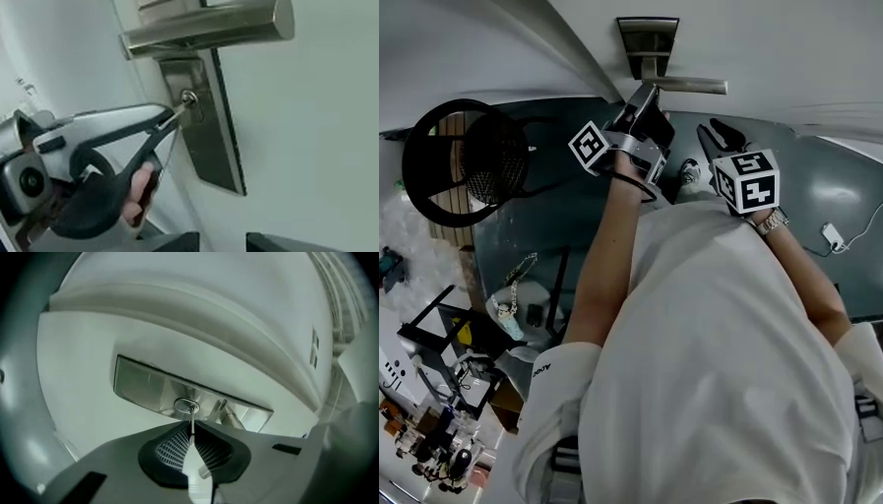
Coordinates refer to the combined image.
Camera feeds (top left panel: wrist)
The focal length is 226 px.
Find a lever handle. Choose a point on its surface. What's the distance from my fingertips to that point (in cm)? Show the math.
Where the fingertips would meet: pixel (207, 227), depth ≈ 10.7 cm
Lever handle: pixel (213, 21), depth ≈ 9.8 cm
Ahead = object depth - fingertip depth = 9.8 - 10.7 = -0.9 cm
Right of the fingertips ≈ 0.3 cm
Down from the fingertips ≈ -9.8 cm
Straight-line distance = sqrt(ahead^2 + right^2 + down^2) = sqrt((-0.9)^2 + 0.3^2 + (-9.8)^2) = 9.8 cm
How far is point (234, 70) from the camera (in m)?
0.19
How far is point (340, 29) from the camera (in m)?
0.13
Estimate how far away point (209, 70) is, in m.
0.19
